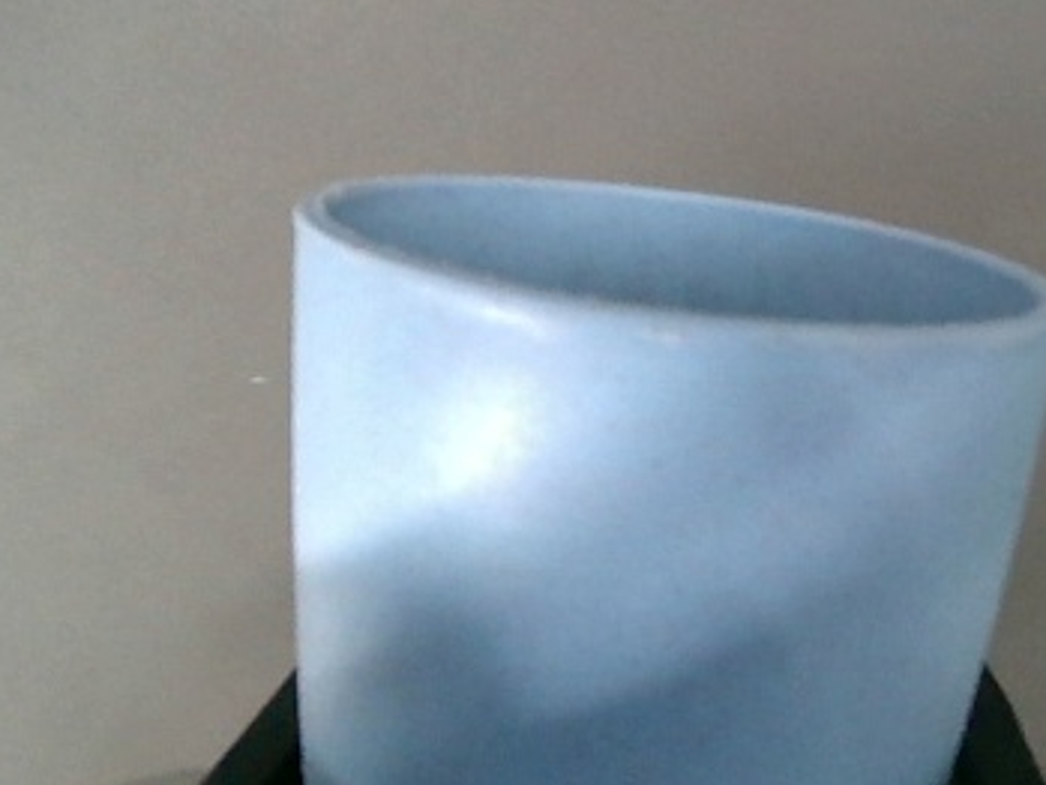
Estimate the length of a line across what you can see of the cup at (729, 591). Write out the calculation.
Physical span ≈ 6.9 cm
Edges: (298, 591), (999, 591)
Span in pixels = 999 − 298 = 701 px
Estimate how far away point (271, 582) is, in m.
0.70
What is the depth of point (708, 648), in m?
0.10
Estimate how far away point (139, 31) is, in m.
0.51
